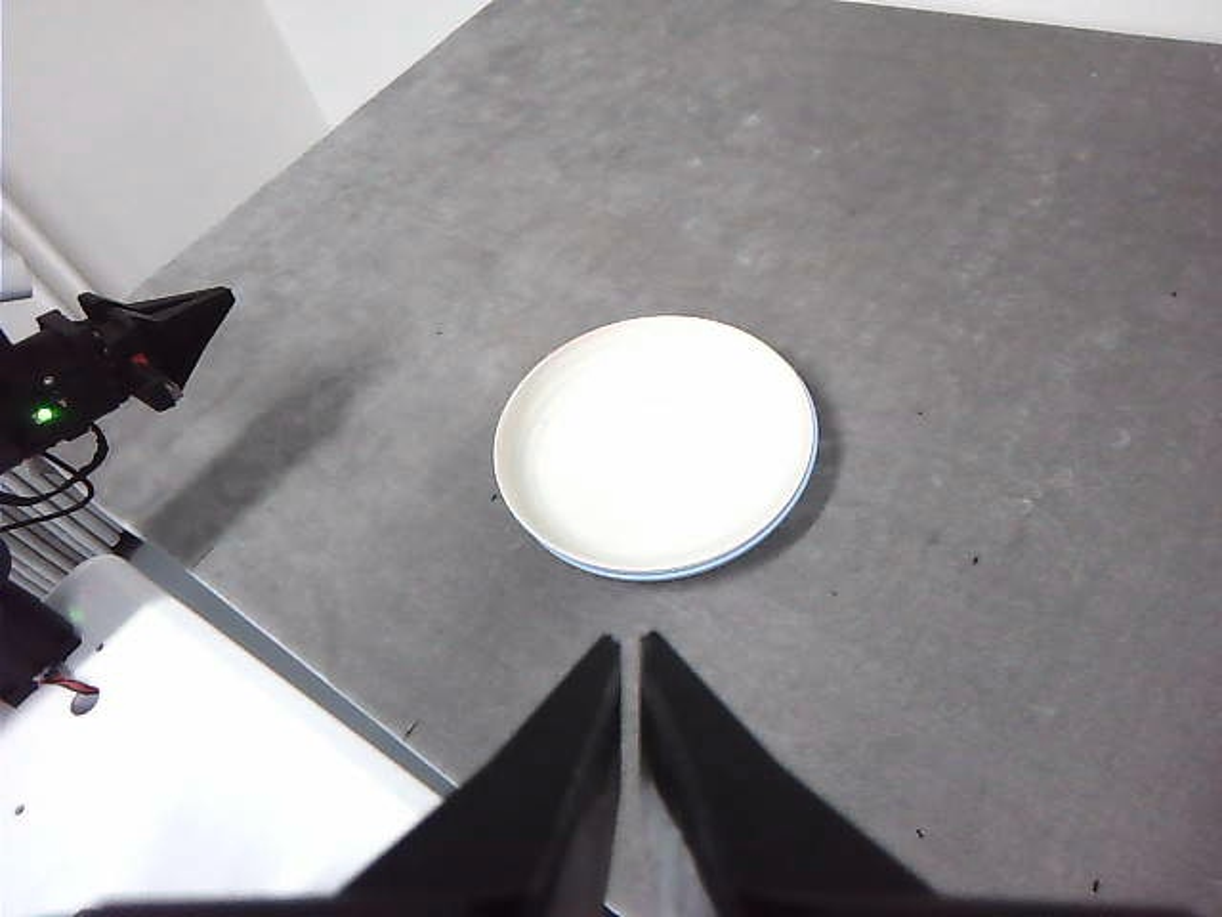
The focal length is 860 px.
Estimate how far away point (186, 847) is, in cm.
47.2
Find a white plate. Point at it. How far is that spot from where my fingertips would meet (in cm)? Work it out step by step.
Where the fingertips would meet: at (633, 663), depth ≈ 12.3 cm
White plate: at (655, 447), depth ≈ 55.2 cm
Forward = object depth - fingertip depth = 55.2 - 12.3 = 42.9 cm
Right of the fingertips ≈ 1.8 cm
Down from the fingertips ≈ -3.5 cm
Straight-line distance = √(forward² + right² + down²) = √(42.9² + 1.8² + (-3.5)²) = 43.1 cm
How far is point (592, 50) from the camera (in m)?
0.879
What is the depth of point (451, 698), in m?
0.494
